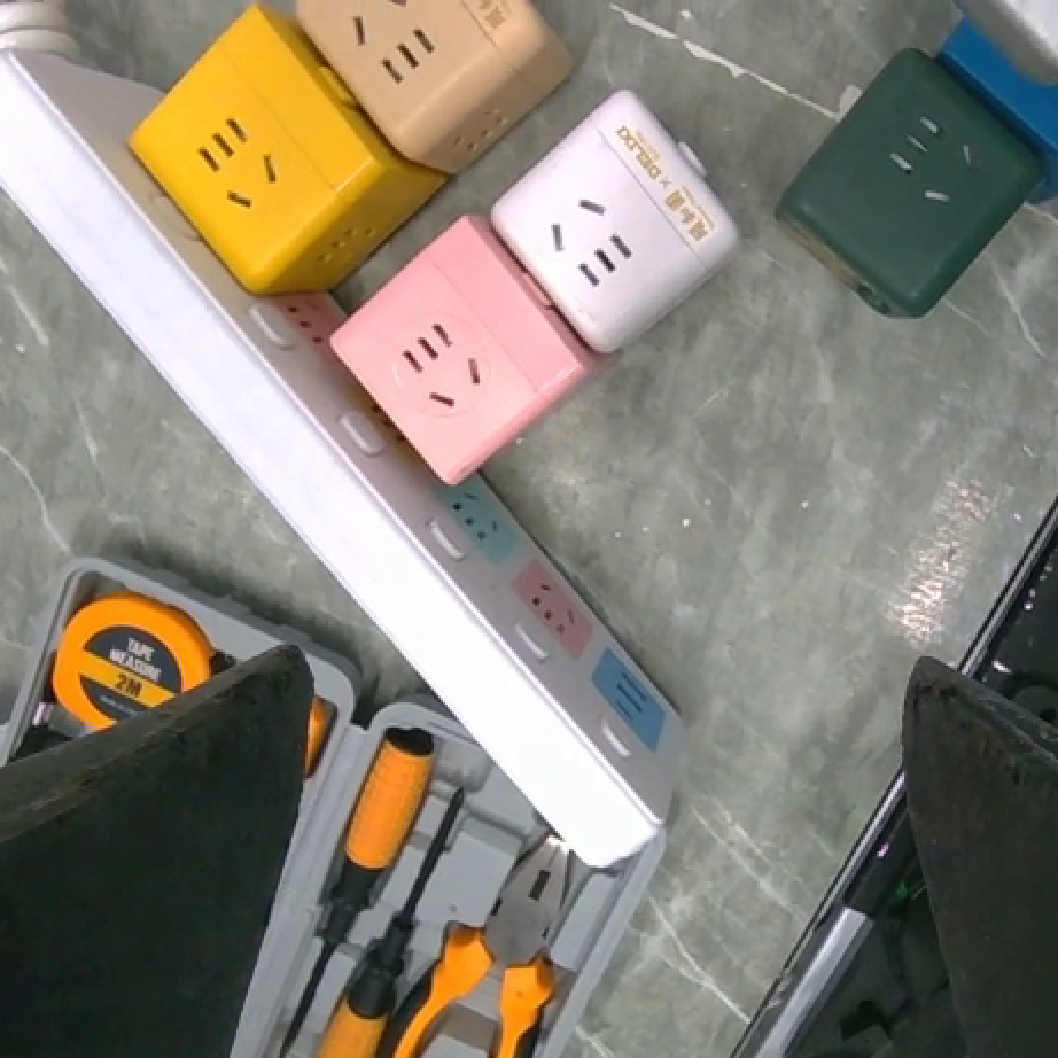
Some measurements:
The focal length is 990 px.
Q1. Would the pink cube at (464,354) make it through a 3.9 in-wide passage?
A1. Yes.

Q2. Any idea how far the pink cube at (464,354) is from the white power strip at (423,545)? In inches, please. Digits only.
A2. 2.3

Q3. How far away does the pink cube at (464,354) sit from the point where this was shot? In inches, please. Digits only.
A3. 11.7

